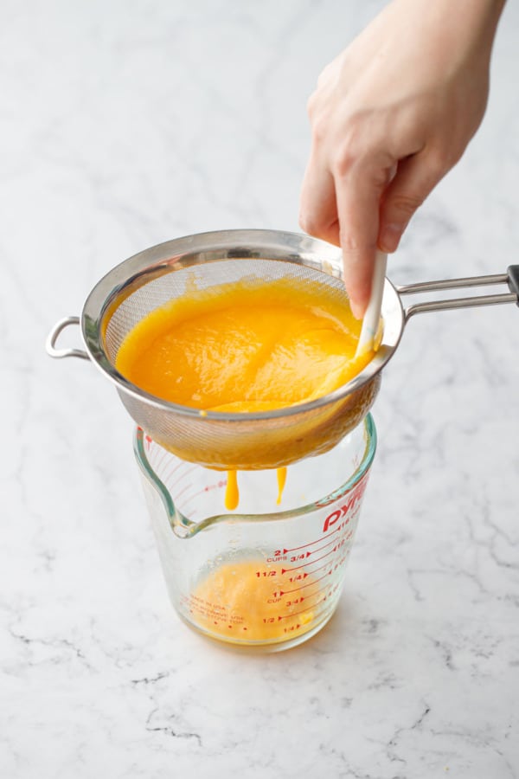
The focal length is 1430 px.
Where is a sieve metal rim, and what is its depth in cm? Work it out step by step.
Pixel: (221, 252)
Opposite edges: (86, 301), (402, 309)
Apparent span = sqrt((402 - 86)**2 + (309 - 301)**2) = 316 px
Real span ~ 16.1 cm
Depth = focal length * real span / apparent span = 1430 * 16.1 / 316 = 72.9 cm
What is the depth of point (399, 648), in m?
0.734
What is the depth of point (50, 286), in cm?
95.0
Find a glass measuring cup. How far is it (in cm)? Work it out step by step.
Pixel: (257, 541)
Opposite edges: (162, 560), (357, 518)
Apparent span = sqrt((357 - 162)**2 + (560 - 518)**2) = 199 px
Real span ~ 10.2 cm
Depth = focal length * real span / apparent span = 1430 * 10.2 / 199 = 73.3 cm
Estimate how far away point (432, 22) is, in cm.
58.2
